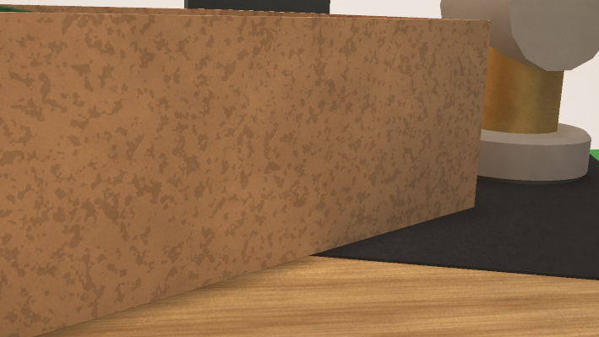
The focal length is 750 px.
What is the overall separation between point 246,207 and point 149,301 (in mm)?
63

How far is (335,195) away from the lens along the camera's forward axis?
39.3 cm

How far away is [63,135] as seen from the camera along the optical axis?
276 mm

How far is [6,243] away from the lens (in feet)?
0.876

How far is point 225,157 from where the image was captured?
33.4 centimetres

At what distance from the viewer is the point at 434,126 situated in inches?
17.56

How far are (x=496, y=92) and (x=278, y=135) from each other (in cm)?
28.1

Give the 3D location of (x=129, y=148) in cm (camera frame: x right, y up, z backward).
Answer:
(-6.8, 0.8, -29.7)

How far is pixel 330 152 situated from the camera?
38.4 centimetres

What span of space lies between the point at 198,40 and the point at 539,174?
0.337m

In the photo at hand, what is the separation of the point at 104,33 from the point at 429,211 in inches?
9.72

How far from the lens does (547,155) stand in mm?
558

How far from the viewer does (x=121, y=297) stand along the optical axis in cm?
30.7

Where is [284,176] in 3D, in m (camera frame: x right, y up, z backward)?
(-0.007, -0.004, -0.363)

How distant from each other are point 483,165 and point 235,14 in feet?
0.773

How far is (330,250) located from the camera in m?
0.395

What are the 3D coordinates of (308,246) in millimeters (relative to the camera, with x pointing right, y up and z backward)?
(5, -40, -385)
